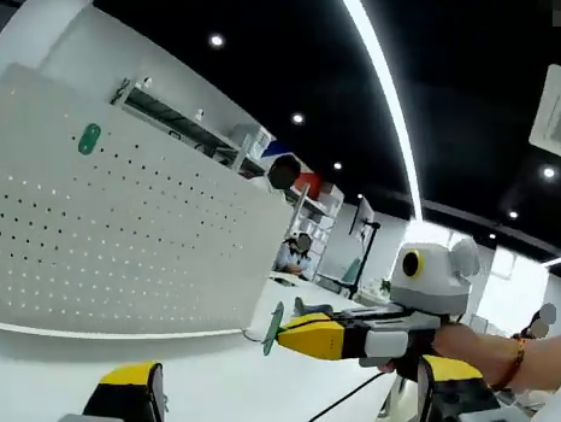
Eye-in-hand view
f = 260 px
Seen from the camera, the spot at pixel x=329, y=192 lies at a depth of 210.0 in.
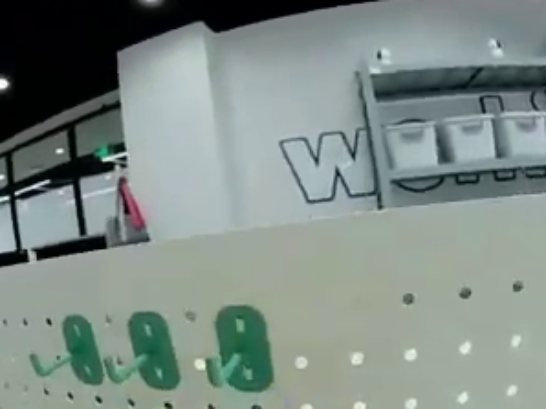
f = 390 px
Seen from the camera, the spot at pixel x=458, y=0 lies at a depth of 93.3 in.
